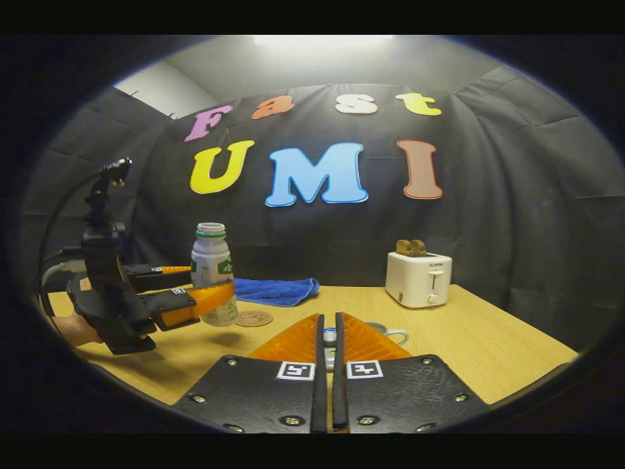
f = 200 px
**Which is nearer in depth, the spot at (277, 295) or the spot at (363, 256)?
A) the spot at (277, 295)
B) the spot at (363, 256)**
A

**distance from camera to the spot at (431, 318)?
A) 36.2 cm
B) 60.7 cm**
A

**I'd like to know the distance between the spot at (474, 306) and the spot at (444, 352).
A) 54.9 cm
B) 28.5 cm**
B

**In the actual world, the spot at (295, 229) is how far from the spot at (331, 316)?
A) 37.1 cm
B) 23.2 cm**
A

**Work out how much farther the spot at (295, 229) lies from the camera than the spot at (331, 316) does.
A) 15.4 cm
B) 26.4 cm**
B

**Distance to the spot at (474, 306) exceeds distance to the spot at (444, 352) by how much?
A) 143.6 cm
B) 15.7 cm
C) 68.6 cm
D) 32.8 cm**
B

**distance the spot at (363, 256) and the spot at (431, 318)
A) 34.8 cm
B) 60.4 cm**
A

